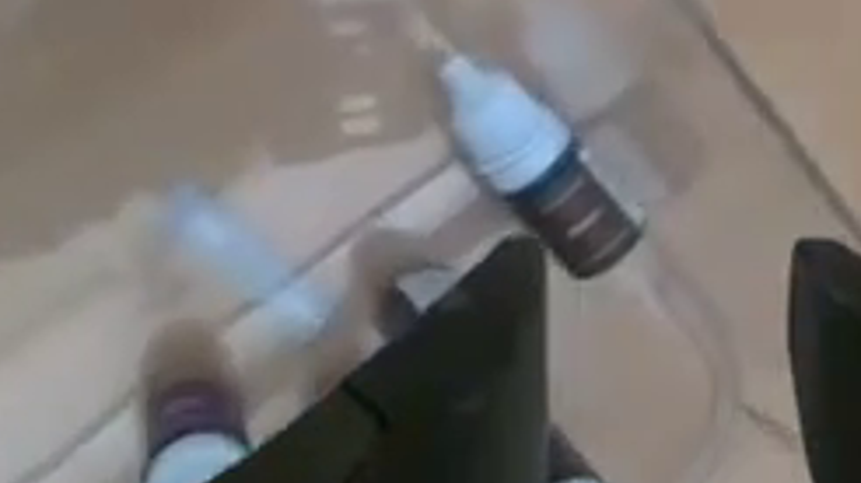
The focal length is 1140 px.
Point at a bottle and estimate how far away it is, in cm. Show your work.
Location: (519, 145)
Opposite edges: (443, 68), (624, 258)
Size in the image = √((624 - 443)² + (258 - 68)²) = 262 px
Physical size ≈ 4.9 cm
Distance = focal length · physical size / size in the image = 1140 · 4.9 / 262 = 21.3 cm
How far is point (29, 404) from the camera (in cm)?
19.9
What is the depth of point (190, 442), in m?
0.192
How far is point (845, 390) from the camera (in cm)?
8.8
